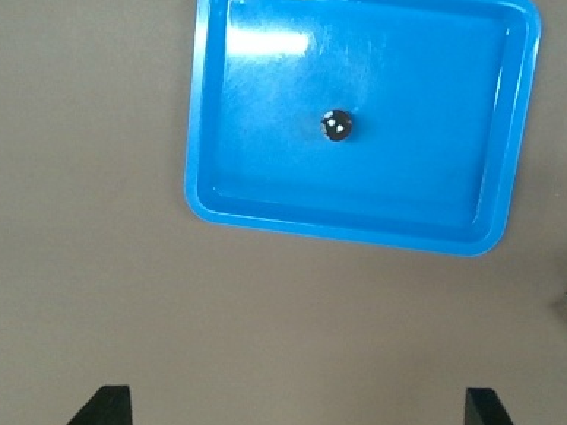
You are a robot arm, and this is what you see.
1. Guess how far pixel x=386, y=177 is from the lens.
A. 105.5 centimeters B. 33.6 centimeters C. 186.8 centimeters D. 59.6 centimeters
D
2. What is the distance between the camera and pixel x=195, y=211?
A. 34.7 centimeters B. 177.9 centimeters C. 59.8 centimeters D. 103.2 centimeters
C
3. At what distance from the camera does pixel x=67, y=94 appear?
A. 40.7 centimeters B. 61.8 centimeters C. 142.6 centimeters D. 93.9 centimeters
B
4. does the camera sit more than 30 centimeters from pixel x=271, y=259
A. Yes B. No
A
5. what depth is pixel x=253, y=145 at
A. 34.7 centimeters B. 60.5 centimeters C. 11.4 centimeters D. 19.9 centimeters
B
